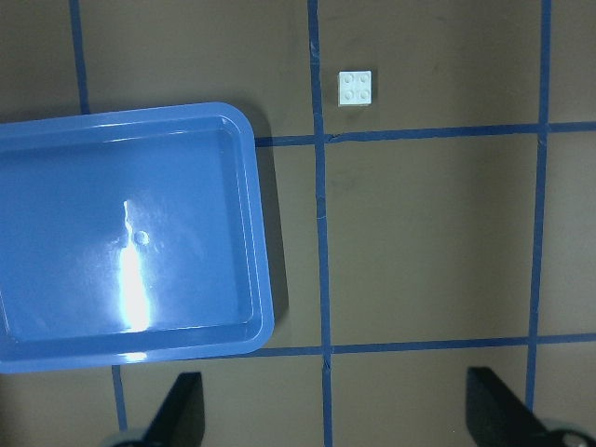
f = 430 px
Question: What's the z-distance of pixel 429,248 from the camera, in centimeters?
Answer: 47.8

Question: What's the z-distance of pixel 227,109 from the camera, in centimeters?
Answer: 42.4

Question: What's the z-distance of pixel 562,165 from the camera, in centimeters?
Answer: 46.2

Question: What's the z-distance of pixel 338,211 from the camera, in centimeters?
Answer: 47.1

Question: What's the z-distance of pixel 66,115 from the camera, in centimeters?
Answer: 45.6

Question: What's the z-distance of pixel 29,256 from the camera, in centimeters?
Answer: 48.0

